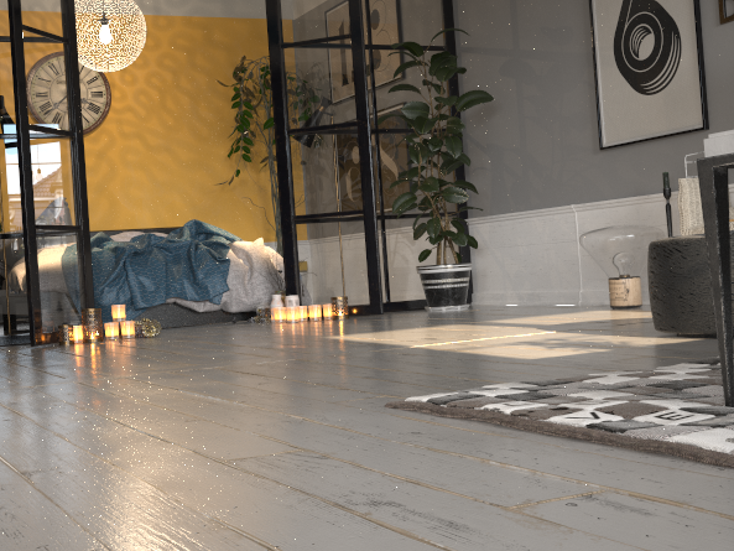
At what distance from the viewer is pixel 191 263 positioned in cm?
726

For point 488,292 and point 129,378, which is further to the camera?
point 488,292

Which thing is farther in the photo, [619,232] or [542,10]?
[542,10]

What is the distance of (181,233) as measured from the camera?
771 centimetres

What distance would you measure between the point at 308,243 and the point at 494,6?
1978mm

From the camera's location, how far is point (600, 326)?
461 cm

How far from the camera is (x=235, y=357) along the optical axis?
429 centimetres

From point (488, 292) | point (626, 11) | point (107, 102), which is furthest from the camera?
point (107, 102)

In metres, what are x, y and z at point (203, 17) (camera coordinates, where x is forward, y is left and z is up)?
(9.60, 1.45, 2.28)

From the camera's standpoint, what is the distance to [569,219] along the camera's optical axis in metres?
6.67

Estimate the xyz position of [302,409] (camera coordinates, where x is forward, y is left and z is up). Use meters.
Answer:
(2.49, 0.15, -0.30)

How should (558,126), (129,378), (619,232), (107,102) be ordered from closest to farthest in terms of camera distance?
(129,378) → (619,232) → (558,126) → (107,102)

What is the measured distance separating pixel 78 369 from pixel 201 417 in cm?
180

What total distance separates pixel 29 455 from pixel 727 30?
447cm

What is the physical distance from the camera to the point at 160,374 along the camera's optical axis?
12.0 ft

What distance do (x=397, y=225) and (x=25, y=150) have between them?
2614mm

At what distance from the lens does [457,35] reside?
762 centimetres

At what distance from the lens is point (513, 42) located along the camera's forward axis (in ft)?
23.1

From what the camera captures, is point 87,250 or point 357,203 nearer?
point 87,250

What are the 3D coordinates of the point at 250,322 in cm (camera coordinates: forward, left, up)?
(710, 76, -31)

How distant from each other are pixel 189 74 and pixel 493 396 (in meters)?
7.71

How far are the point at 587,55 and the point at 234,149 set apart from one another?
13.5 feet

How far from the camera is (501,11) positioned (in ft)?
23.4
